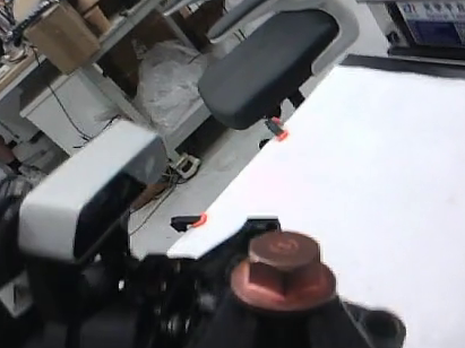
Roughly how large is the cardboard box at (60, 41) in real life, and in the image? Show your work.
Actual size ≈ 19.5 cm
Opposite edges: (46, 56), (83, 19)
Size in pixels = sqrt((83 - 46)^2 + (56 - 19)^2) = 52 px
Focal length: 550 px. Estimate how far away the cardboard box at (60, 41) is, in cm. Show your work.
Depth = focal length * actual size / size in pixels = 550 * 19.5 / 52 = 206.2 cm
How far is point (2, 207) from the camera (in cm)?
21.7
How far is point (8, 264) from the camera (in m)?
0.220
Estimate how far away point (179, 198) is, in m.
2.528
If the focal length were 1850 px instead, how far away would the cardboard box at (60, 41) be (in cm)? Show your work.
Depth = focal length * actual size / size in pixels = 1850 * 19.5 / 52 = 693.8 cm
